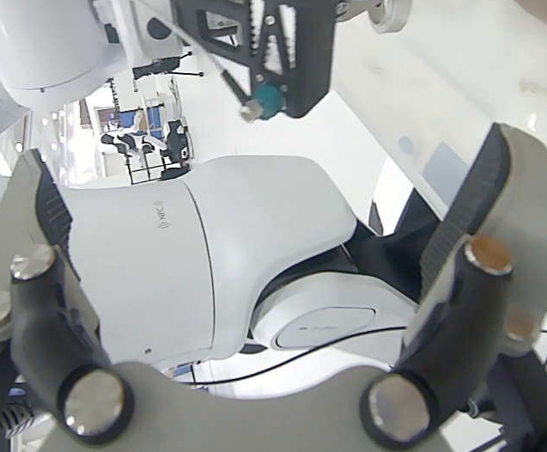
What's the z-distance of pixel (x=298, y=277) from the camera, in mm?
Approx. 509 mm

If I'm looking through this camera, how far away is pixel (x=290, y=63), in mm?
Approx. 178 mm

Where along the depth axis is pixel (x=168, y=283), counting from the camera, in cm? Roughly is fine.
Approx. 45 cm

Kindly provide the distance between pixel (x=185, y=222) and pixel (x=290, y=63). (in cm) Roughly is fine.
Approx. 33 cm

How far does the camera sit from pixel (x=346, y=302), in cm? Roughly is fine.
Approx. 52 cm

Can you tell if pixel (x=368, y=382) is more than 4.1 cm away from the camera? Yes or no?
Yes

